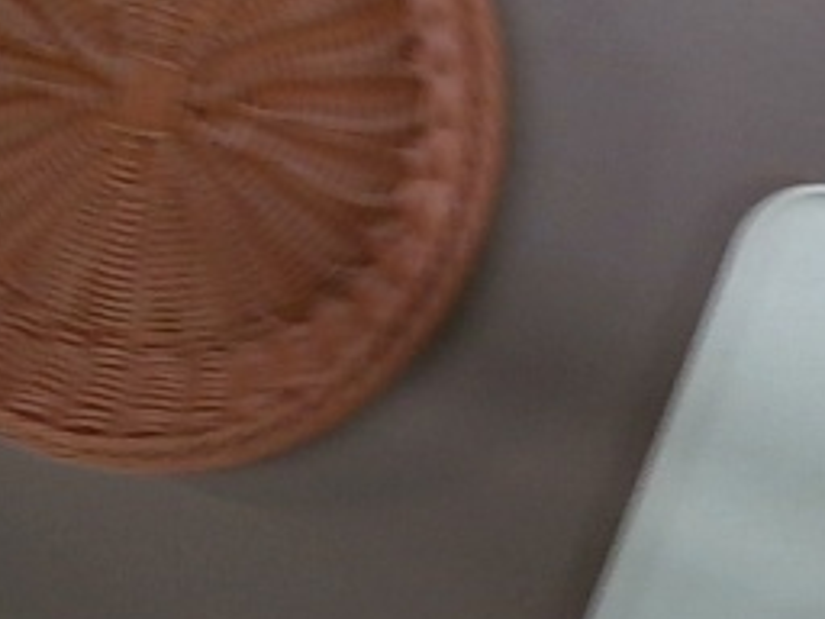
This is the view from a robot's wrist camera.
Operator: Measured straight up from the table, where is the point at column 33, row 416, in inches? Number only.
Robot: 1.8
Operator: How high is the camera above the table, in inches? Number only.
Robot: 20.1
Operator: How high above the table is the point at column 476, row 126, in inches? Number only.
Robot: 2.2
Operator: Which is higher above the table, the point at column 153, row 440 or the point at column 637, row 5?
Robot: point at column 153, row 440
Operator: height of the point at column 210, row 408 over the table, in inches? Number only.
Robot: 1.3
